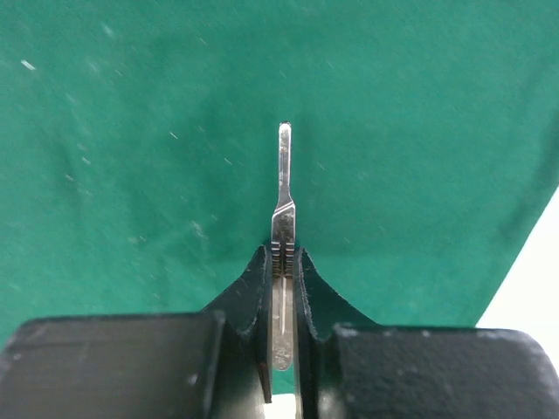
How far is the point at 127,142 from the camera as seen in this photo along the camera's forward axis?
0.119m

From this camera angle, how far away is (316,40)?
0.104 m

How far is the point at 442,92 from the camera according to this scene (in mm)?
115

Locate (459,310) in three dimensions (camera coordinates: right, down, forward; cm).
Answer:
(9.2, 5.1, 18.1)

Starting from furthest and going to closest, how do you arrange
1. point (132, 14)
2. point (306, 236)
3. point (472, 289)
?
point (472, 289)
point (306, 236)
point (132, 14)

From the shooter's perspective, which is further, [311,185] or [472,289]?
[472,289]

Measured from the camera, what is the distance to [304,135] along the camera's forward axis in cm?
12.2

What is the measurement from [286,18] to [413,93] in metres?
0.048

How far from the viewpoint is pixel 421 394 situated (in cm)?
3.0

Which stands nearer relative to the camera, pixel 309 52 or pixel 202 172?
pixel 309 52

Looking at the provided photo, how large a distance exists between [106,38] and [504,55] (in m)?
0.124

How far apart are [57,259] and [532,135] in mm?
198

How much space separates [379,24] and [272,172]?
59 millimetres

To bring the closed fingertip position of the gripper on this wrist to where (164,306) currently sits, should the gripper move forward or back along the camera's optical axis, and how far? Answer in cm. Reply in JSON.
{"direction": "forward", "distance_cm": 1.9}

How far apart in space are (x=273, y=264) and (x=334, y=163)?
1.93 inches

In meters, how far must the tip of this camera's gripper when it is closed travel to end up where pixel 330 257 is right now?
0.022

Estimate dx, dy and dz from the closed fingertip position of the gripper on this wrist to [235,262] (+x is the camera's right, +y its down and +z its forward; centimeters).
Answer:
(-2.2, 0.3, 0.5)

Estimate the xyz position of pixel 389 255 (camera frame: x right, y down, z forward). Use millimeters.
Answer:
(47, 18, 157)

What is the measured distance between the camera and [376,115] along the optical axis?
0.119 m

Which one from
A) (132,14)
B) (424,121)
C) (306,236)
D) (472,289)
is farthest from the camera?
(472,289)

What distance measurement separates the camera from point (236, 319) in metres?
0.075

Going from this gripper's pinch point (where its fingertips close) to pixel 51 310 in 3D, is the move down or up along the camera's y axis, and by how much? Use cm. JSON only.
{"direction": "down", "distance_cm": 2.9}

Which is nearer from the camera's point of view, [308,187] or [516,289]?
[308,187]

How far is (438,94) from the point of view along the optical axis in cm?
11.6

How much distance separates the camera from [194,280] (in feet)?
0.522

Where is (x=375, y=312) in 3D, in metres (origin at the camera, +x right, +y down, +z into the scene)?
(0.046, 0.051, 0.179)

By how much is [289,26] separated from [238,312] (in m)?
0.082
